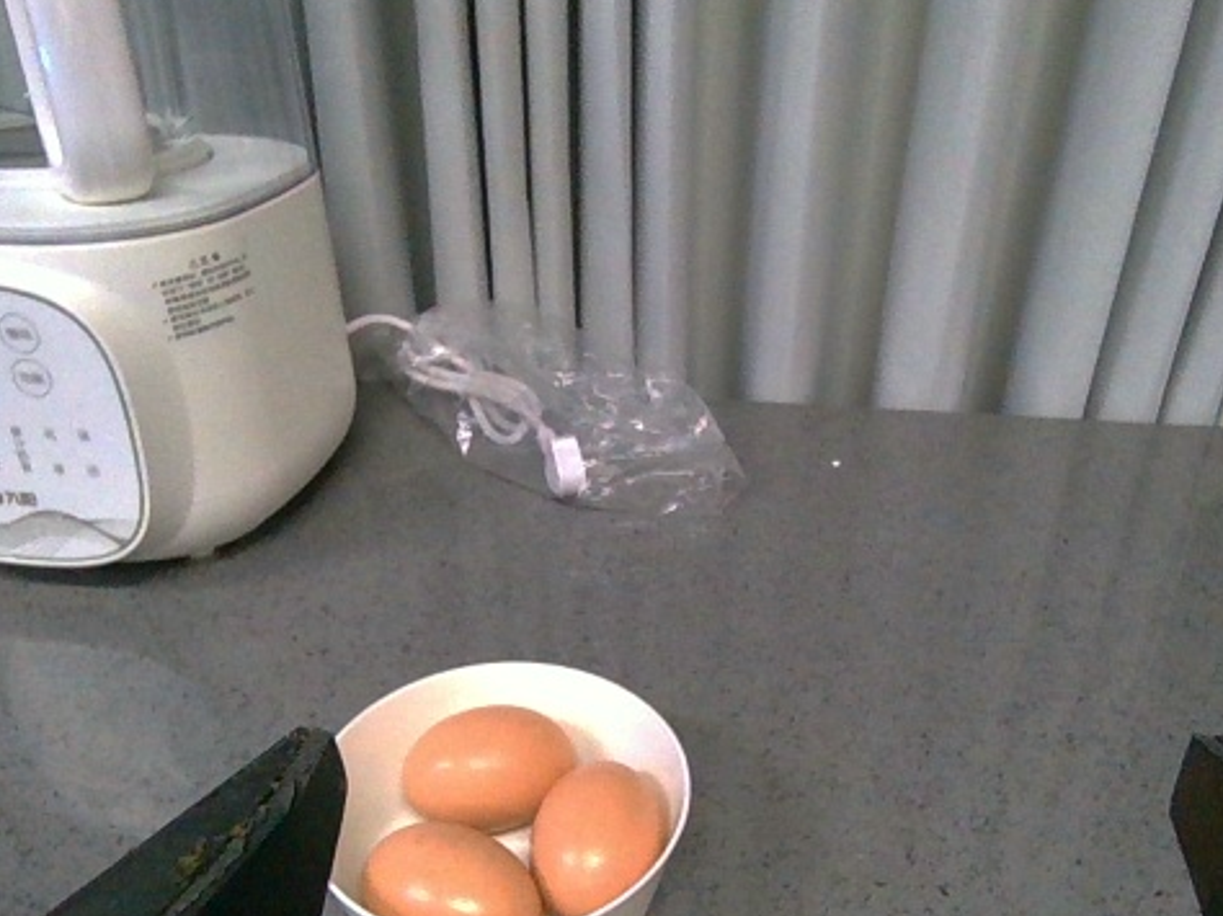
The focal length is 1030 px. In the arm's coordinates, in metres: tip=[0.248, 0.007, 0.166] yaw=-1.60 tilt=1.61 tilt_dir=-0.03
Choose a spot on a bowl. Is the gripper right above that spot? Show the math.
Bowl: pixel (599, 713)
Going straight down, the gripper lands: below the image
Error right in the image ≈ -0.032 m
Error up in the image ≈ 0.215 m
Image right, in the arm's axes = (cos(yaw), sin(yaw)) = (cos(-1.60), sin(-1.60)) = (-0.029, -1.000)
Image up, in the arm's axes = (-sin(yaw), cos(yaw)) = (1.000, -0.029)
Move = error right × image right + error up × image up = -0.032 × (-0.029, -1.000) + 0.215 × (1.000, -0.029) = (0.216, 0.026) m
New position = tip + move = (0.248, 0.007) + (0.216, 0.026) = (0.464, 0.033) m
Length of the move = √(0.216² + 0.026²) = 0.218 m
Lined up (within 0.02 m)? 0.218 ≥ 0.02, so no
